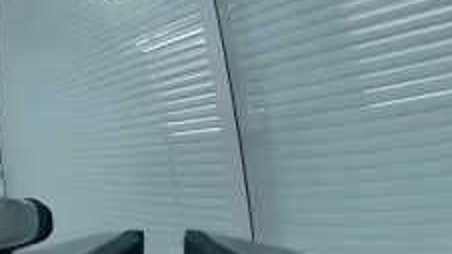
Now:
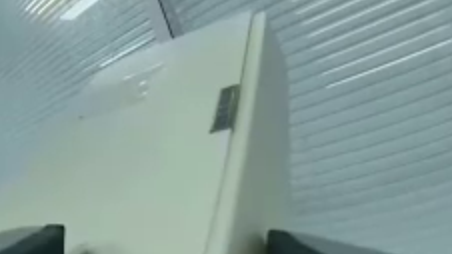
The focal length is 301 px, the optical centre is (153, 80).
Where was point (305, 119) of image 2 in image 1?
[343, 144]
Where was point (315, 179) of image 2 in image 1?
[341, 209]
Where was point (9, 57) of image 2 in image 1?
[48, 26]
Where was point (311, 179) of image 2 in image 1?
[337, 208]
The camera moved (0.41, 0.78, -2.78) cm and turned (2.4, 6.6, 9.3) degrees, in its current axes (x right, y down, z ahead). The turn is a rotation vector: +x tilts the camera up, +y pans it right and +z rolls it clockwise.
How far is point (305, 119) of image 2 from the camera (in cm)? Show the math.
In image 1: (343, 144)
Lens distortion: too large to triangulate
Depth by eye: about 47.6 cm
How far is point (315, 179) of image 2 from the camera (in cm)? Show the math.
In image 1: (341, 209)
Lens distortion: too large to triangulate
Depth by eye: about 46.7 cm
